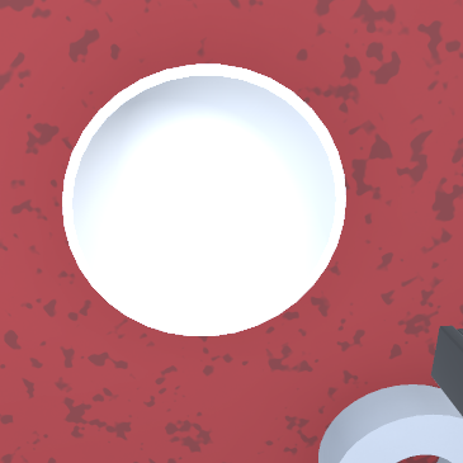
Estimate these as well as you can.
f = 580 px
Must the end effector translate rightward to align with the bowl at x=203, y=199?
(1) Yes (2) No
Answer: (1) Yes
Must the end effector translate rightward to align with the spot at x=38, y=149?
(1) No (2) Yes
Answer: (1) No
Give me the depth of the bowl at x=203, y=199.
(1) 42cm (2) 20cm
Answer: (2) 20cm
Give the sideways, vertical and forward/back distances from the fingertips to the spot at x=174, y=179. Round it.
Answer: 0cm right / 1cm up / 10cm forward
